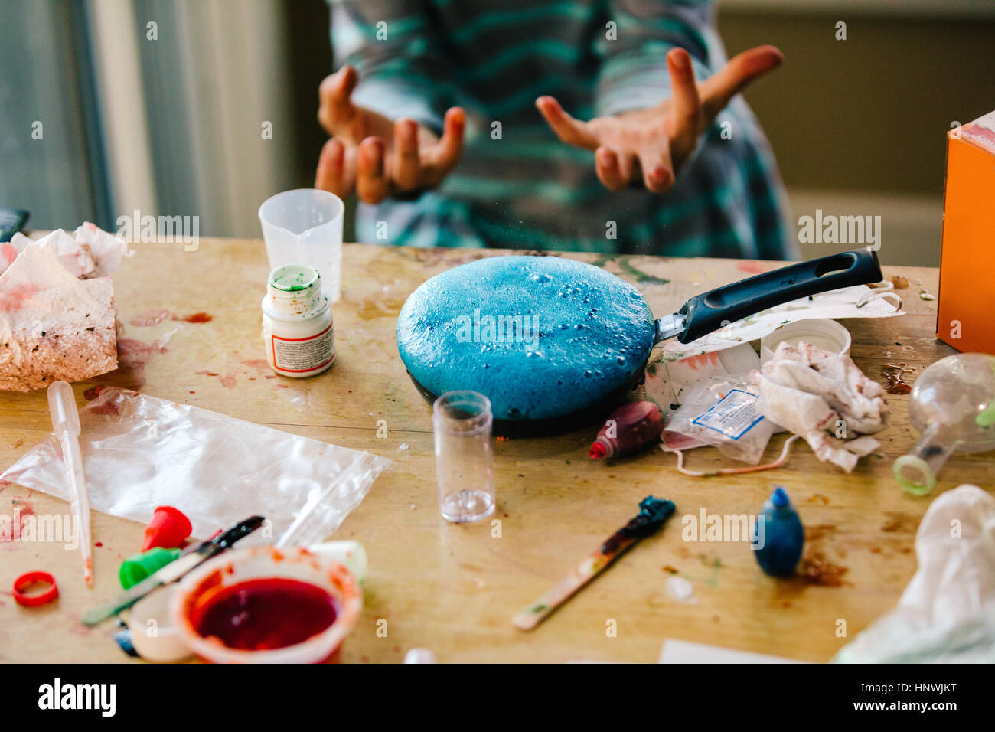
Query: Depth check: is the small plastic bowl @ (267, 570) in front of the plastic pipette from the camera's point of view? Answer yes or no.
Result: yes
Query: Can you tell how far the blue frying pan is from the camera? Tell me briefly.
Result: Estimated at 80.0cm.
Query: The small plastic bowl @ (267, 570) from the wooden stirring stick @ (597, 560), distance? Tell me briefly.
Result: Close to 17.8cm.
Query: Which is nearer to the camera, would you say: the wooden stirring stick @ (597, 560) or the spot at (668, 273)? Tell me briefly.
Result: Closer: the wooden stirring stick @ (597, 560)
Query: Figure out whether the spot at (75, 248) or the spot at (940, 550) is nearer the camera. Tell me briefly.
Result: It looks like the spot at (940, 550) is nearer.
